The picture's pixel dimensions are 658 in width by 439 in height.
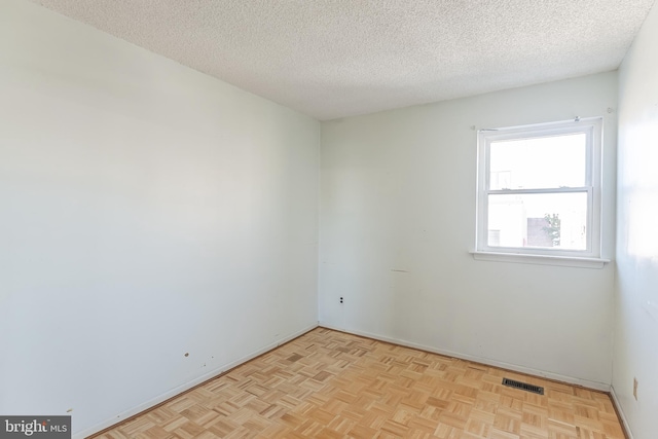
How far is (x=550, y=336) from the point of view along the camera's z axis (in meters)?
2.76

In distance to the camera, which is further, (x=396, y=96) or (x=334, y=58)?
(x=396, y=96)

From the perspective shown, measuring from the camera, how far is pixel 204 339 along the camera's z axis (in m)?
2.71

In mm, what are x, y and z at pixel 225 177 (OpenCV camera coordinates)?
(-923, -377, 2900)

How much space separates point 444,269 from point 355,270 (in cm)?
103

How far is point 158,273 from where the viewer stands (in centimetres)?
239

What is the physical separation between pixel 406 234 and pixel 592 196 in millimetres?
1592

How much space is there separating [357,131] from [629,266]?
270cm

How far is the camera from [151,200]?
235cm

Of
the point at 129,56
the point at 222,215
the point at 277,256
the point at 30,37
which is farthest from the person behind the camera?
the point at 277,256

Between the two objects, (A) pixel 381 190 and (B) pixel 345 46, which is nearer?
(B) pixel 345 46

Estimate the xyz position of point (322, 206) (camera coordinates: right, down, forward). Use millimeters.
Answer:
(-84, -168, 4070)

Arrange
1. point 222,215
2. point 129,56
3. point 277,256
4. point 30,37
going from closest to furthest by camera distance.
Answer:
point 30,37, point 129,56, point 222,215, point 277,256

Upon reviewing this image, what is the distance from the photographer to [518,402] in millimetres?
2410

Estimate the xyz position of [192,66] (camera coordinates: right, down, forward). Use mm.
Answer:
(-1071, -1205, 2553)

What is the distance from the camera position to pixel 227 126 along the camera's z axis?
9.52 ft

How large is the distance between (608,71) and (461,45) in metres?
1.34

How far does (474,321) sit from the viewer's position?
3.09 metres

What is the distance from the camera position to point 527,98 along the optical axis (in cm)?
285

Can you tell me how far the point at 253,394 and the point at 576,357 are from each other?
263 centimetres

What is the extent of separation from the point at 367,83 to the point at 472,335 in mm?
2545

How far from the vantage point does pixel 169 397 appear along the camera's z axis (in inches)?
96.0

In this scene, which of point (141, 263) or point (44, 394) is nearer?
point (44, 394)
